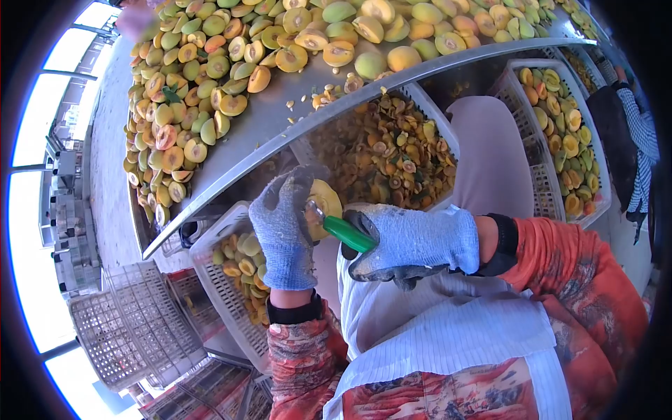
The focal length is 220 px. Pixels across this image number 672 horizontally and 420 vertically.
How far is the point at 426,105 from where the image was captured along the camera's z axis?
443 mm

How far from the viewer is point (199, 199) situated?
15.31 inches

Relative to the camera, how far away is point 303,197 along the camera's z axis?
0.666 ft

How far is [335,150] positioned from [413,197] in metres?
0.259

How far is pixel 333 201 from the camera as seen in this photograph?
0.235 m

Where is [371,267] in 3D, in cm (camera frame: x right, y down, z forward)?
(2.9, 4.6, 18.6)

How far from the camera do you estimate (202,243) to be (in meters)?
0.640

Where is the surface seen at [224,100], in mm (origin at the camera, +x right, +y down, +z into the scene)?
(-250, -252, 371)

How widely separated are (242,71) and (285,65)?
10.2cm

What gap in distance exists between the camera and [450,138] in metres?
0.438

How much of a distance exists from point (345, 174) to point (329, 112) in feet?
0.852

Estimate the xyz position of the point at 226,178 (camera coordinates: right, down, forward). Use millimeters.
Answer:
(-214, -71, 367)

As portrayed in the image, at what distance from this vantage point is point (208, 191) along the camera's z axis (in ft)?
1.256

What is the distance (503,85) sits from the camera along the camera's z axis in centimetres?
42.5

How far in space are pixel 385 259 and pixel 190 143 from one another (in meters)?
0.494

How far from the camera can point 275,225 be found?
0.633 feet

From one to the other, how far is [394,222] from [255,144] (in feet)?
1.148

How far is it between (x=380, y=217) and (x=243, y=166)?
0.927 feet
